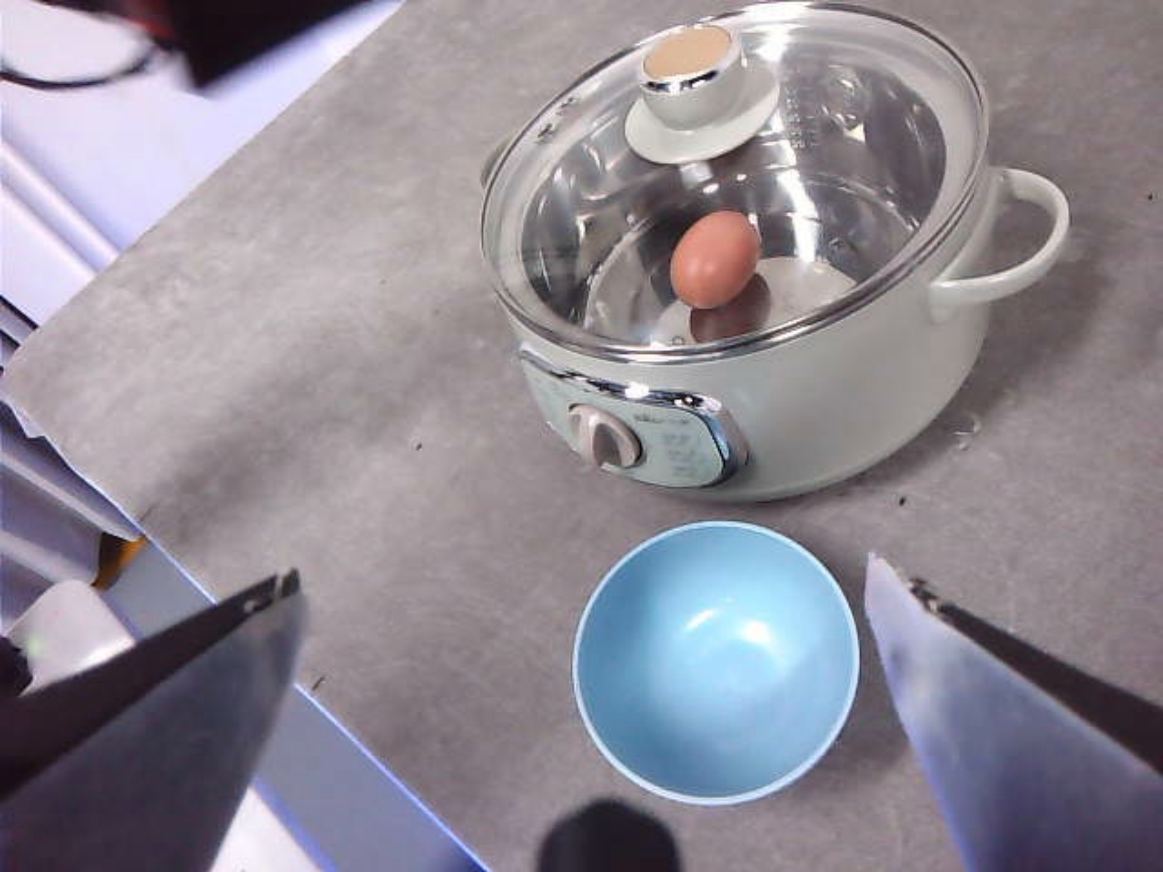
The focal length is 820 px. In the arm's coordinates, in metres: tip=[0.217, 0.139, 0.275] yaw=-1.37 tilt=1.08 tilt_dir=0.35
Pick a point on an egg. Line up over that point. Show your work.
Egg: pixel (713, 260)
Where the gripper would land: below the image
Error right in the image ≈ 0.019 m
Error up in the image ≈ 0.278 m
Image right, in the arm's axes = (cos(yaw), sin(yaw)) = (cos(-1.37), sin(-1.37)) = (0.199, -0.980)
Image up, in the arm's axes = (-sin(yaw), cos(yaw)) = (0.980, 0.199)
Move = error right * image right + error up * image up = 0.019 * (0.199, -0.980) + 0.278 * (0.980, 0.199) = (0.276, 0.037) m
Target = tip + move = (0.217, 0.139) + (0.276, 0.037) = (0.493, 0.176) m
Distance to move = sqrt(0.276^2 + 0.037^2) = 0.278 m
Lined up before moving (within 0.02 m)? 0.278 >= 0.02, so no
